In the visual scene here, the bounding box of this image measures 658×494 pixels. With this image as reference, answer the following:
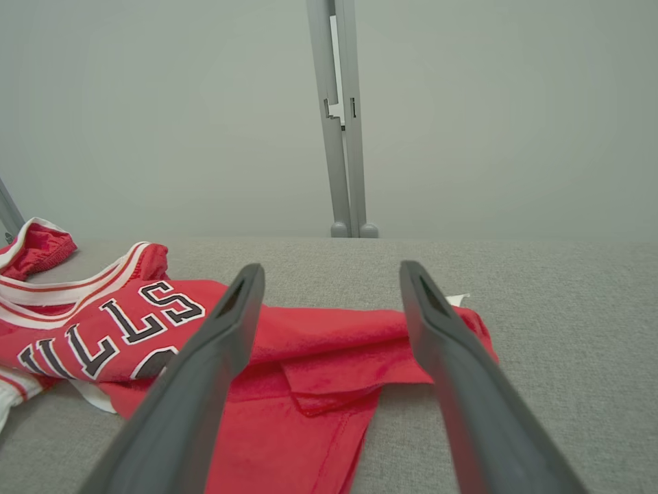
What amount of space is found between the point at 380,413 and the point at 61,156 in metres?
1.030

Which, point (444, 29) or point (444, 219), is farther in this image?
point (444, 219)

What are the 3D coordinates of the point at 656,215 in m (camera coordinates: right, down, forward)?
(0.606, -0.059, 0.620)

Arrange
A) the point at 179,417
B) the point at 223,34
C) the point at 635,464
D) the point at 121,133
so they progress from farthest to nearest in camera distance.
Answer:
the point at 121,133 → the point at 223,34 → the point at 635,464 → the point at 179,417

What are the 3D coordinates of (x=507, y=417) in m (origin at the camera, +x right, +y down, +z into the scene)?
(0.032, 0.031, 0.062)

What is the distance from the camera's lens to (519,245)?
0.390 meters

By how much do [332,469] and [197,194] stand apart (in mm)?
766

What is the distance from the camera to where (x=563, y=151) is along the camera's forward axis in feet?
1.980

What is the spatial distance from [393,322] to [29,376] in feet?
0.953

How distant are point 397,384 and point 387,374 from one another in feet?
0.072

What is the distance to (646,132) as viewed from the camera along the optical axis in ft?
1.836

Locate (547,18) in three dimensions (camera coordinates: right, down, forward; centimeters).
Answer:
(33.8, -35.3, 51.6)

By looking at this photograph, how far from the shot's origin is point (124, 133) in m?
0.783

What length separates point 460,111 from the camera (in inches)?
23.91

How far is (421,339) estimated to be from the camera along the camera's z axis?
0.087 metres

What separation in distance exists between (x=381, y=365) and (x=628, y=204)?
2.194 ft

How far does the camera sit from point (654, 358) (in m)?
0.236

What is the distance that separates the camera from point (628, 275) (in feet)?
1.054

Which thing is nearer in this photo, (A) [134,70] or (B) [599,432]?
(B) [599,432]

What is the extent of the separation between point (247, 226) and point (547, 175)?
65.0 cm

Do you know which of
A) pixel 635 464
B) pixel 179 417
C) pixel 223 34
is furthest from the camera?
pixel 223 34

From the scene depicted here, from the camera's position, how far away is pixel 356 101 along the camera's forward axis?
0.638 m

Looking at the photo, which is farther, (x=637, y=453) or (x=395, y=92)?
(x=395, y=92)
